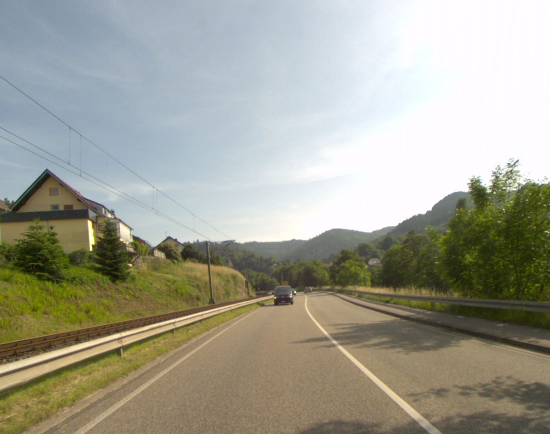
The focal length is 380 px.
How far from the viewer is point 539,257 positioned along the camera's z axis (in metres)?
13.3

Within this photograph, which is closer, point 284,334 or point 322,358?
point 322,358

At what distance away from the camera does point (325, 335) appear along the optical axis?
13144mm

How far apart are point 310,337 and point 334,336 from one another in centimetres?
84

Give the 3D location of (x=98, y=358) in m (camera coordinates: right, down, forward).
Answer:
(-3.29, 2.62, 6.66)

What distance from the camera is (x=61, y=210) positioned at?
51994 millimetres

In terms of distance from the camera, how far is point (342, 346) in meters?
10.6

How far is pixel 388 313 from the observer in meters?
20.9

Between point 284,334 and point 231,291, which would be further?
point 231,291

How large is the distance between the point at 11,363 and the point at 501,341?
40.4 feet

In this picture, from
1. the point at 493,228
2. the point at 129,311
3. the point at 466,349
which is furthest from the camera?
the point at 129,311

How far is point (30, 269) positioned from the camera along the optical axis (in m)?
24.2

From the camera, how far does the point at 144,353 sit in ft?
29.1

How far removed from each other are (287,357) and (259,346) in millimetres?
1918

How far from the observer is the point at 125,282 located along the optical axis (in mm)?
34493

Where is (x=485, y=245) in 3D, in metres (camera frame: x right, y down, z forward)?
(7.56, 1.12, 13.99)

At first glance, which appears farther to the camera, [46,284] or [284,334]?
[46,284]

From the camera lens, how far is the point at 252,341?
1219 cm

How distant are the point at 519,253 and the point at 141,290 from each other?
1173 inches

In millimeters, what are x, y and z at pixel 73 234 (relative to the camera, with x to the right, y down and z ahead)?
(-27340, 2521, 51699)

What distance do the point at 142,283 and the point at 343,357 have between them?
104 feet

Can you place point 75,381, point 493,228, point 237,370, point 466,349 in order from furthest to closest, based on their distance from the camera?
point 493,228 → point 466,349 → point 237,370 → point 75,381

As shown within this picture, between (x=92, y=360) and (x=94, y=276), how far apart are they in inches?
1070
